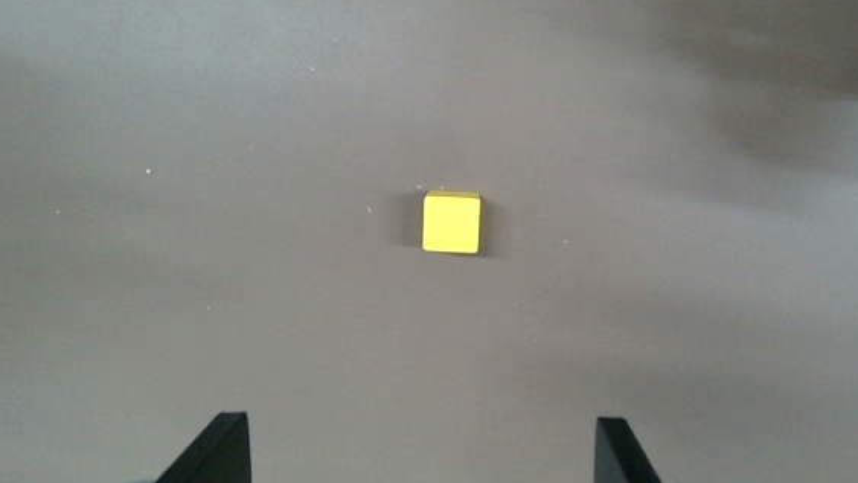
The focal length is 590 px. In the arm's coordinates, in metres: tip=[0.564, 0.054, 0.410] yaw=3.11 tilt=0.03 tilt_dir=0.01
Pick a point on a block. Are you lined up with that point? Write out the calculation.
Block: at (451, 214)
Spot straight below the gripper: (464, 235)
Error right in the picture ≈ -0.011 m
Error up in the picture ≈ 0.020 m
Picture right, in the arm's axes = (cos(yaw), sin(yaw)) = (cos(3.11), sin(3.11)) = (-1.000, 0.032)
Picture up, in the arm's axes = (-sin(yaw), cos(yaw)) = (-0.032, -1.000)
Move = error right × picture right + error up × picture up = -0.011 × (-1.000, 0.032) + 0.020 × (-0.032, -1.000) = (0.010, -0.020) m
Goal = tip + move = (0.564, 0.054) + (0.010, -0.020) = (0.574, 0.034) m
Length of the move = √(0.010² + (-0.020)²) = 0.022 m
Lined up (within 0.02 m)? 0.022 ≥ 0.02, so no
